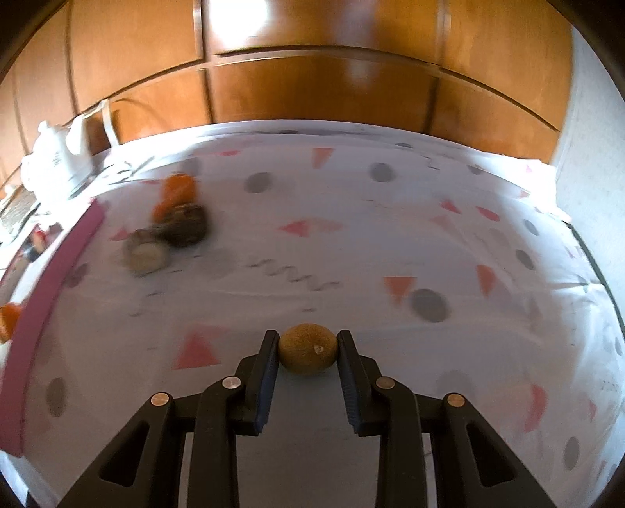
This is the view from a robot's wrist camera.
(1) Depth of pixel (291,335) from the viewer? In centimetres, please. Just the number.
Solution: 10.9
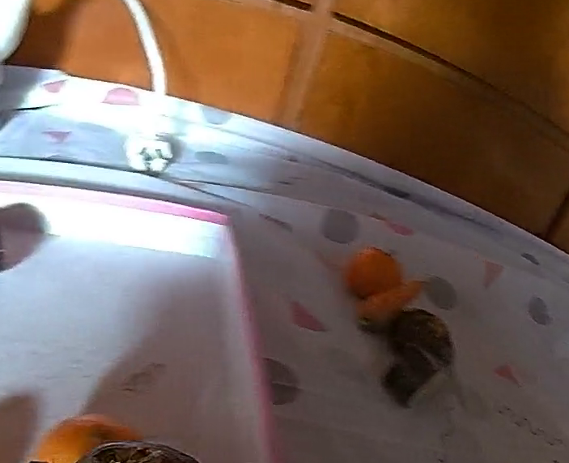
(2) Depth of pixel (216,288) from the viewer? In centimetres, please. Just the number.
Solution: 27.4
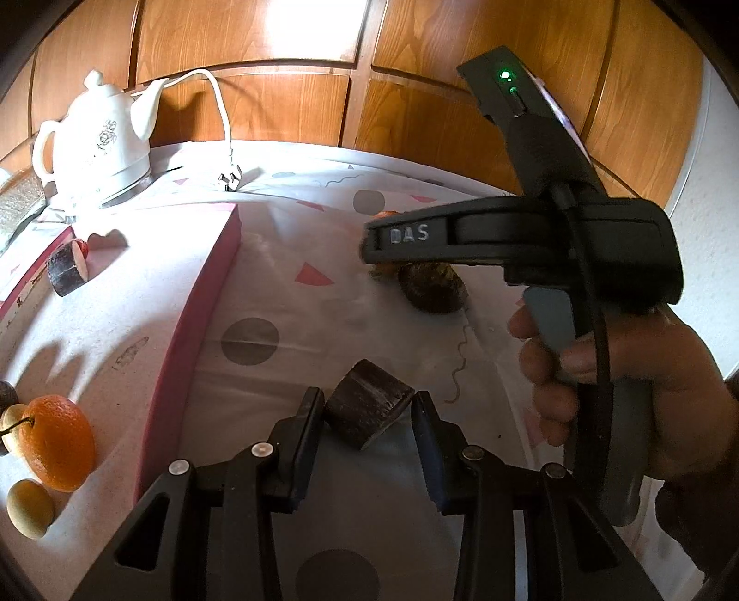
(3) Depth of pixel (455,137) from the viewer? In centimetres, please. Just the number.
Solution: 33.8
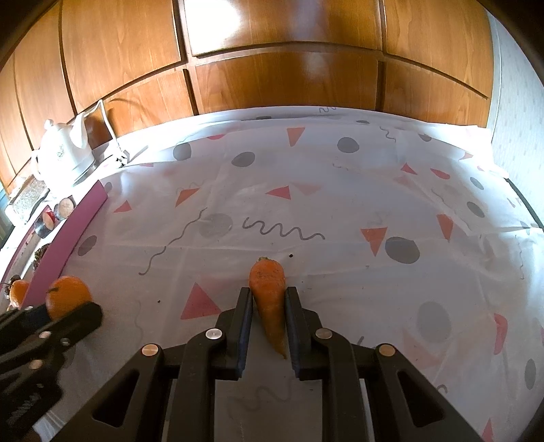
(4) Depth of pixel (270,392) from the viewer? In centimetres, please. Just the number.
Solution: 7.7
